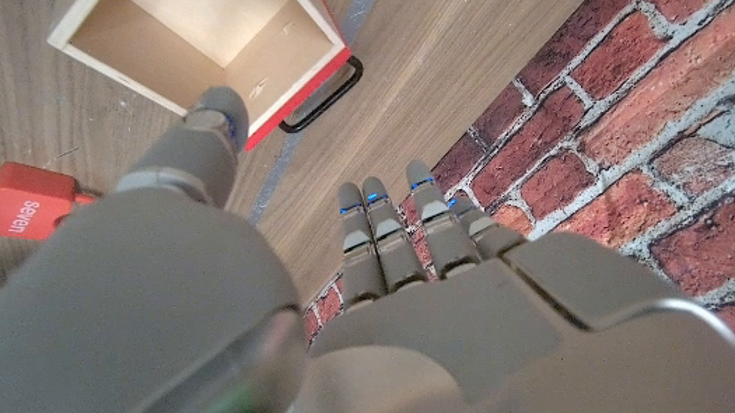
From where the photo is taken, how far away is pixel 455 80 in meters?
0.405

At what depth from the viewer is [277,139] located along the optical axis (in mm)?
377

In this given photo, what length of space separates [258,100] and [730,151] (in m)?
0.434

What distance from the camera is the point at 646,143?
325 mm

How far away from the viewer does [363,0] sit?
0.943 feet

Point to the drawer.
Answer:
(209, 23)

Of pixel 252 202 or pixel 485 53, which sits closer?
pixel 485 53

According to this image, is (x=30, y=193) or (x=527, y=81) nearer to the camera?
(x=30, y=193)

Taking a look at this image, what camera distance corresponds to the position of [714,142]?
0.932 ft

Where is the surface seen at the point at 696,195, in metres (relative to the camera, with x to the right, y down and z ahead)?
(0.332, -0.010, 0.292)

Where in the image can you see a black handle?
(324, 91)

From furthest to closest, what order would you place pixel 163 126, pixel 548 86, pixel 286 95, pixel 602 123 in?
1. pixel 548 86
2. pixel 602 123
3. pixel 163 126
4. pixel 286 95

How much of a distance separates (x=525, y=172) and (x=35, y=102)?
0.506 metres

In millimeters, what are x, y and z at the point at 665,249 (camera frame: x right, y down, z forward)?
(314, 42, 307)

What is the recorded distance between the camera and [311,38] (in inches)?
9.38

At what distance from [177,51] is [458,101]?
0.334 meters

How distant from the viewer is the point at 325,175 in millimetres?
460

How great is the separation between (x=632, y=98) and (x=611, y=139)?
0.146 feet

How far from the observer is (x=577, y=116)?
1.234 feet

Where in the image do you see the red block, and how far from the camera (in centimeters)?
(21, 206), 29.3 centimeters
